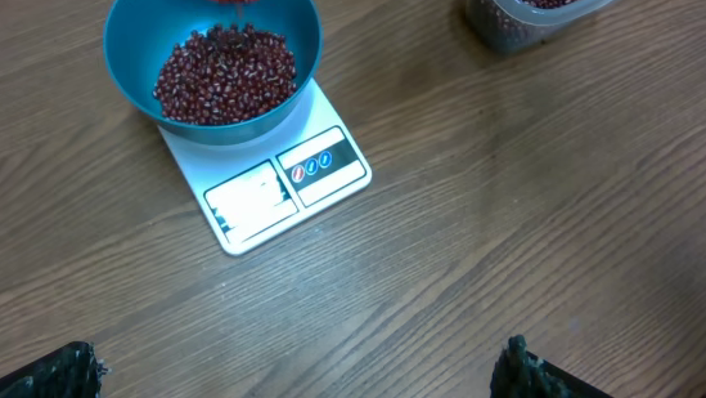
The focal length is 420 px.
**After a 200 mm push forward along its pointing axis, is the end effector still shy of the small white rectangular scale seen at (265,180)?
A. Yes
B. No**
A

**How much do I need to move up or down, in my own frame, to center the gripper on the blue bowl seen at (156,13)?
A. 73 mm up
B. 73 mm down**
A

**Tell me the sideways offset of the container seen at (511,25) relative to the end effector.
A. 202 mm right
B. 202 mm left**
A

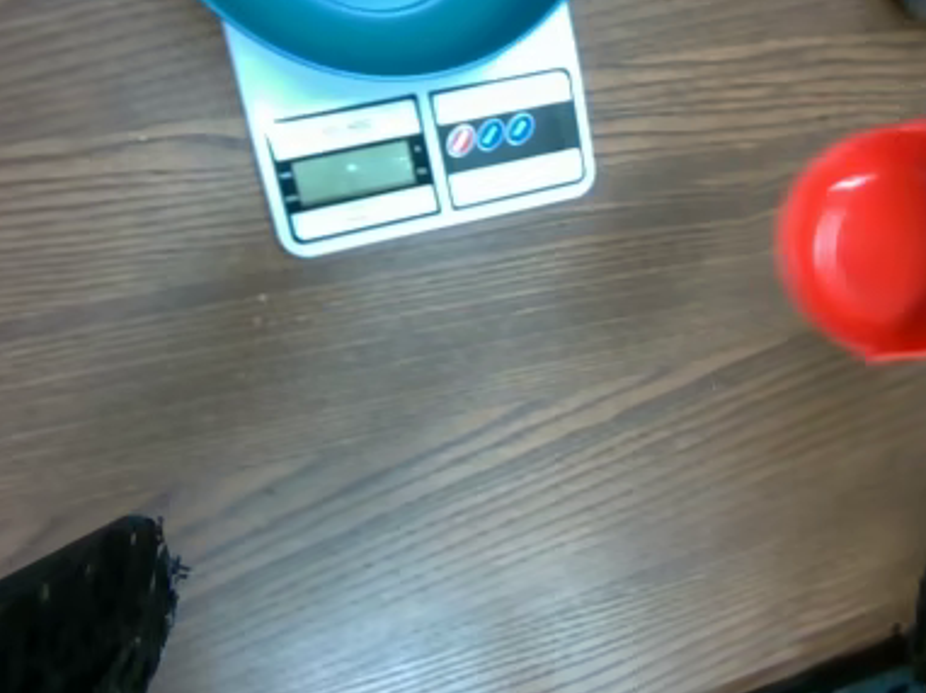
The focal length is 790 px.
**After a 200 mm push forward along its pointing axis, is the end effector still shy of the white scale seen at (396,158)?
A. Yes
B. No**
A

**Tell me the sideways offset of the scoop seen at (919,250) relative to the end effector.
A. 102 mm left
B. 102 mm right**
B

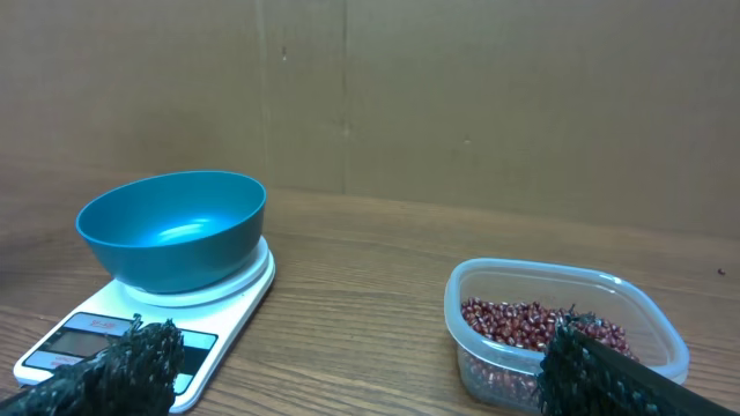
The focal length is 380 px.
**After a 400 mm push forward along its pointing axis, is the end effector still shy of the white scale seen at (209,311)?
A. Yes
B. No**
B

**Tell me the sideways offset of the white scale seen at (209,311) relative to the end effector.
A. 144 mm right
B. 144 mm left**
B

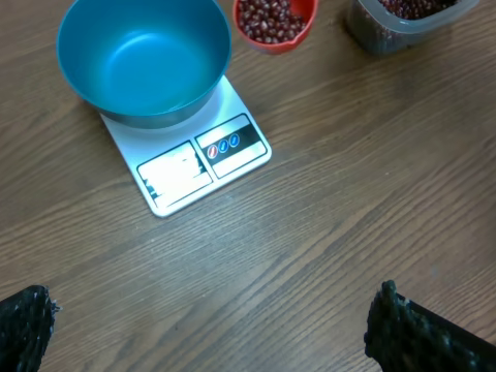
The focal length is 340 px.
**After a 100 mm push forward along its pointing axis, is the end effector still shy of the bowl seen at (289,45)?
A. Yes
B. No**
A

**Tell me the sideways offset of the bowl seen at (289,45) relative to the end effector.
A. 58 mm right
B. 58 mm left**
A

